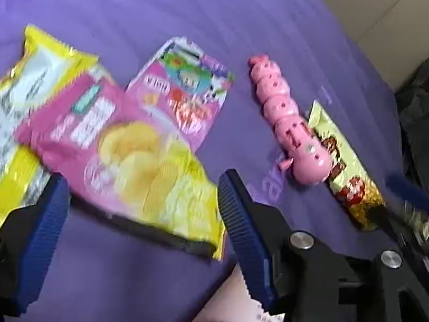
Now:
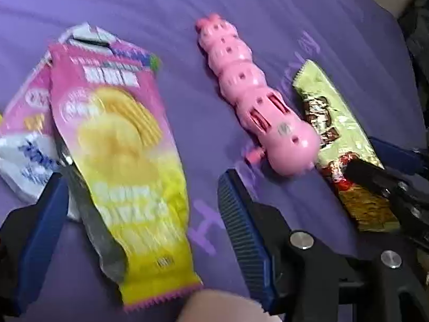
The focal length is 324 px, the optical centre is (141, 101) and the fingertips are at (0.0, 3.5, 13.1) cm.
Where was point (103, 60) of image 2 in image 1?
[195, 67]
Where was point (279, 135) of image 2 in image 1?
[305, 152]
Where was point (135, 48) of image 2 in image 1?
[217, 64]
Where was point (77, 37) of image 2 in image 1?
[178, 45]
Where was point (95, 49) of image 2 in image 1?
[190, 58]
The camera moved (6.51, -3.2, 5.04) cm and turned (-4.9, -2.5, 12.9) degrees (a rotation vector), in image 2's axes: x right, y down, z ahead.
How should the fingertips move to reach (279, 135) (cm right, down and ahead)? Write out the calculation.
Match in image 1: (305, 152)
Lens distortion: large, but it has little effect on this depth
Corrected for the turn = (305, 152) rotated by (4.9, 2.5, -12.9) degrees = (327, 85)
Disparity in y = 85 − 135 = -50 px
Pixels from centre = 85 − 101 = -16 px
Depth = (focal length × move down − pixels from centre × move ahead) ÷ disparity = (324 × (-3.2) − (-16) × 5.04) ÷ (-50) = (-1036.8 − (-80.64)) ÷ (-50) = -956.16 ÷ (-50) = 19.1 cm
Right of the camera ≈ 8.8 cm
Down from the camera ≈ 2.2 cm
Offset = (right, down, depth) − fingertips = (8.8, 2.2, 19.1) − (0.0, 3.5, 13.1) = (8.8, -1.3, 6.0) cm
Is that point where the fingertips would close? no
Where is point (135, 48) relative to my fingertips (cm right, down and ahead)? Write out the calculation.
Match in image 1: (217, 64)
Lens distortion: small
Corrected for the turn = (217, 64) rotated by (4.9, 2.5, -12.9) degrees = (220, 17)
Disparity in x = 220 − 135 = 85 px
Pixels from centre = 220 − 141 = 79 px
Depth = (focal length × move right − pixels from centre × move ahead) ÷ disparity = (324 × 6.51 − 79 × 5.04) ÷ 85 = (2109.24 − 398.16) ÷ 85 = 1711.08 ÷ 85 = 20.1 cm
Right of the camera = (x − centre x) × depth ÷ focal length = (135 − 141) × 20.1 ÷ 324 = -0.4 cm
Down from the camera = (y − centre y) × depth ÷ focal length = (48 − 101) × 20.1 ÷ 324 = -3.3 cm
Offset = (right, down, depth) − fingertips = (-0.4, -3.3, 20.1) − (0.0, 3.5, 13.1) = (-0.4, -6.8, 7.0) cm
Is that point where the fingertips would close? no
